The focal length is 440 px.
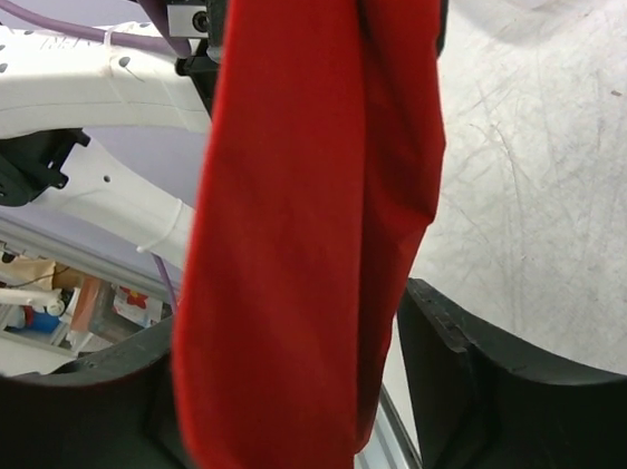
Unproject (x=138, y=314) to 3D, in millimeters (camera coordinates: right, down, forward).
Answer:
(-333, 153, 848)

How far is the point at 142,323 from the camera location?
2.765ft

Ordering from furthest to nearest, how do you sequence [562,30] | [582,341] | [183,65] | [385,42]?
[562,30]
[582,341]
[183,65]
[385,42]

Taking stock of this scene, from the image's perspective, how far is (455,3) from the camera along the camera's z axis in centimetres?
64.1

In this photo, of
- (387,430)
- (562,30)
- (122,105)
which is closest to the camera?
(122,105)

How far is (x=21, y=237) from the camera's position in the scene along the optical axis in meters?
0.718

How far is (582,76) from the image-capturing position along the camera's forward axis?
0.414 metres

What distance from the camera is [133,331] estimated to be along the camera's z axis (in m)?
0.819

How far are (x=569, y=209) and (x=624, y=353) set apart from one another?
0.416ft

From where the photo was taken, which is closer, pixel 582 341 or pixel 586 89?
pixel 582 341

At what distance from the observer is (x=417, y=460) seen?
0.380 metres

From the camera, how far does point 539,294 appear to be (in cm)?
35.7

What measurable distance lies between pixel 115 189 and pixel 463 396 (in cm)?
39.1

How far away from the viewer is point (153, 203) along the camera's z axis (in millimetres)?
430

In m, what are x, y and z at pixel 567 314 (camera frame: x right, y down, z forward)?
(0.196, 0.062, 0.333)

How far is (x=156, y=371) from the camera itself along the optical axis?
7.1cm

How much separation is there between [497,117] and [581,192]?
0.492 feet

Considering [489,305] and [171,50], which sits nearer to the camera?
[171,50]

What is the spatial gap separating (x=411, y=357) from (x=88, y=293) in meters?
1.090

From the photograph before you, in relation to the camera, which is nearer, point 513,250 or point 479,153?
point 513,250

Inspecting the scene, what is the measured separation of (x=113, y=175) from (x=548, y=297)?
39.1cm

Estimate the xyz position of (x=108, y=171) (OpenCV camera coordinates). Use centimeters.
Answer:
(-18.5, -5.8, 39.9)

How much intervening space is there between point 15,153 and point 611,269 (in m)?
0.461
